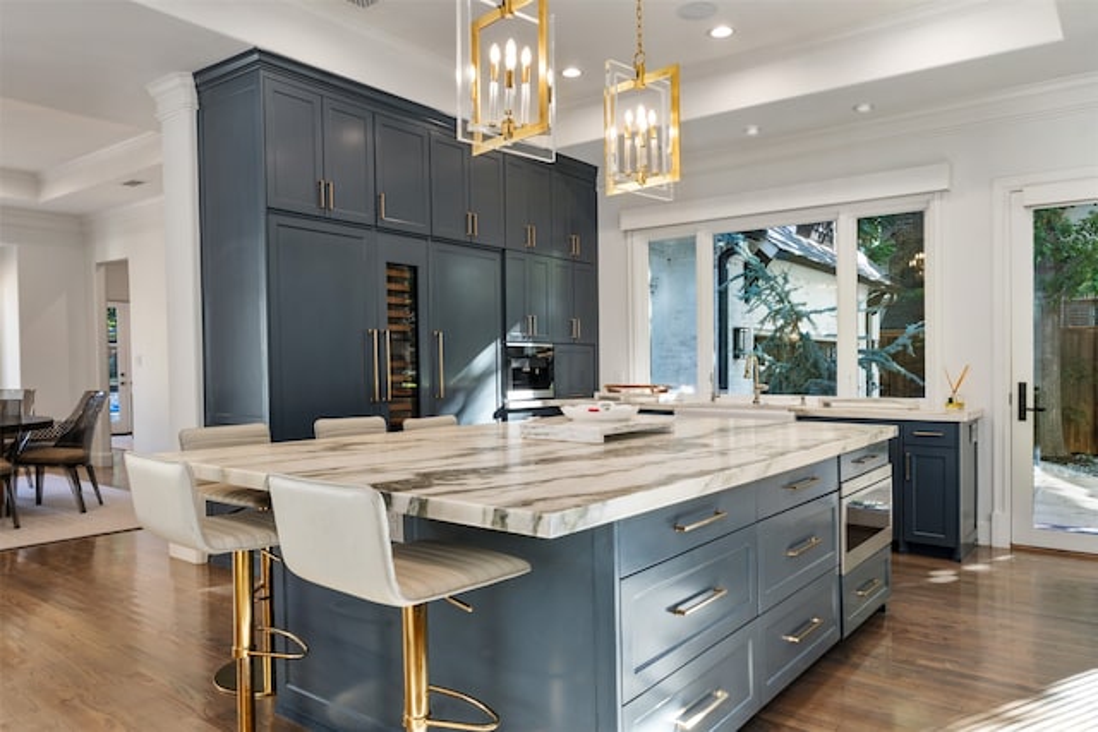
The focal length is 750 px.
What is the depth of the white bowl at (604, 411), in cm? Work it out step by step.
Edge pixels: (561, 411), (638, 411)
Actual size ~ 30.4 cm
Apparent size = 638 - 561 = 77 px
Distance from the camera = focal length * actual size / apparent size = 750 * 30.4 / 77 = 296.1 cm
